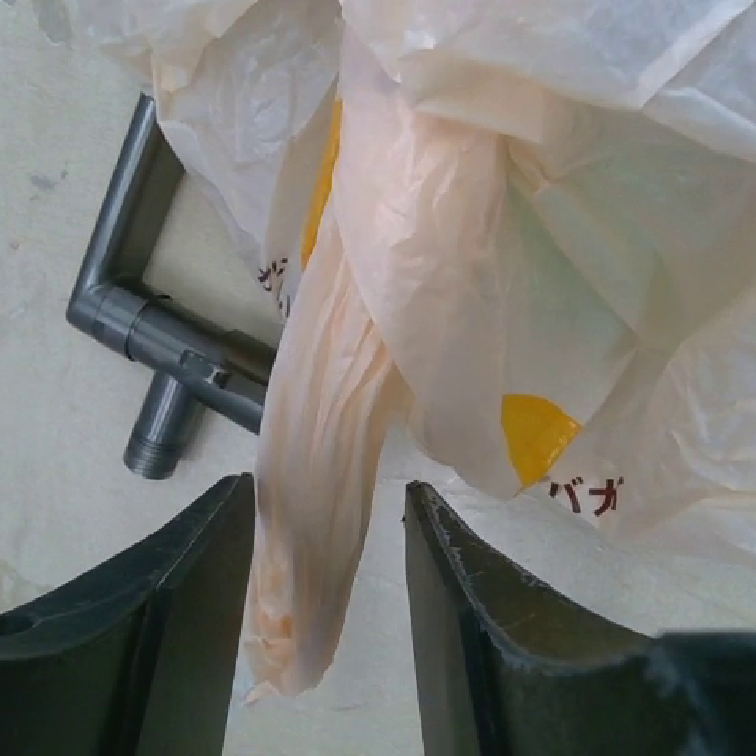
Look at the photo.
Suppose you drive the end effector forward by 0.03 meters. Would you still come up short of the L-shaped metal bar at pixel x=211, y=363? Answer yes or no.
yes
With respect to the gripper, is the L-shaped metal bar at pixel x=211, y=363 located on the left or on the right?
left
